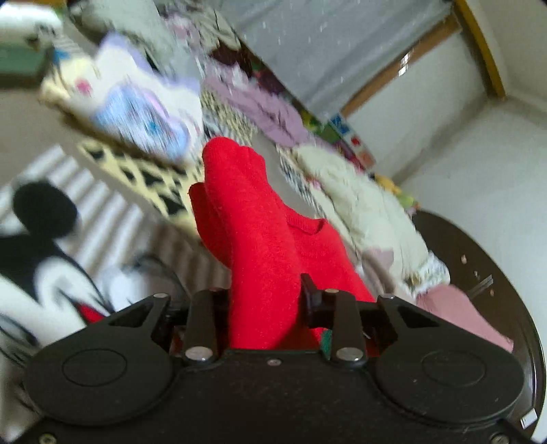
What's the as-the-crow-flies distance from the surface at (297, 81) to the surface at (176, 165)?
Answer:
137.4 centimetres
Estimate depth: the surface at (359, 44).
Answer:
128.6 centimetres
How far is the surface at (176, 165) from me, looking through this camera?
Answer:
33.3 centimetres
Is the surface at (340, 141) farther from the camera than the surface at (108, 175), or is it the other way around?
Answer:
the surface at (340, 141)
Report the point-to-point distance between the surface at (359, 44) and the surface at (125, 165).
Answer:
164.1 centimetres
What depth does the camera see the surface at (125, 165) at?
Answer:
27.2 centimetres
Given the surface at (297, 81) and the surface at (217, 42), return the one closer to the camera.
Answer:
the surface at (217, 42)
